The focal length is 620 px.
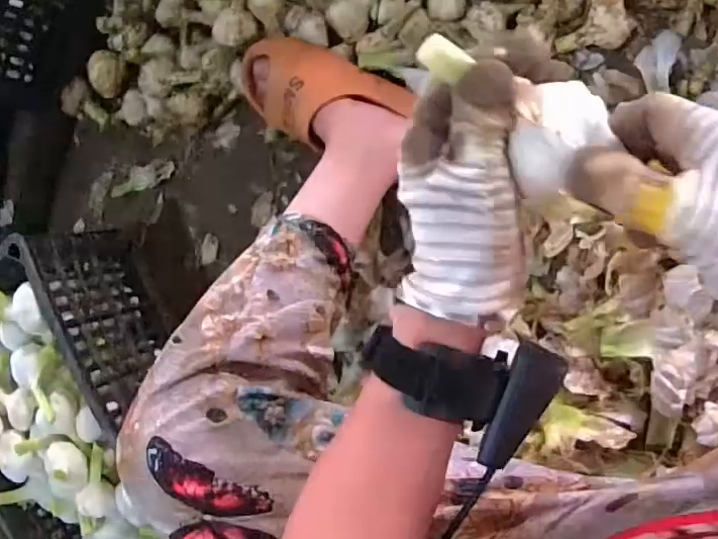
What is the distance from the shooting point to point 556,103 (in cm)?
26.6

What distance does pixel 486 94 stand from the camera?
25.7 cm

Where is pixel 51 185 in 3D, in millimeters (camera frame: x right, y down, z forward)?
(-496, -120, 887)

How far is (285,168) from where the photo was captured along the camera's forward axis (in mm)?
769

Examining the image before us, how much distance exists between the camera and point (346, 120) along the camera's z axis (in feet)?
2.034

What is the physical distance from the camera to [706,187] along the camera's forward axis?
0.210 m

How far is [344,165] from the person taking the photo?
598 millimetres

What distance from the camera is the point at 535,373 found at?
31.9cm

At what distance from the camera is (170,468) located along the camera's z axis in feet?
1.287

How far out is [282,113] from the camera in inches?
26.53

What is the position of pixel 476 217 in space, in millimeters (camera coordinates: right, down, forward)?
(51, -23, 269)
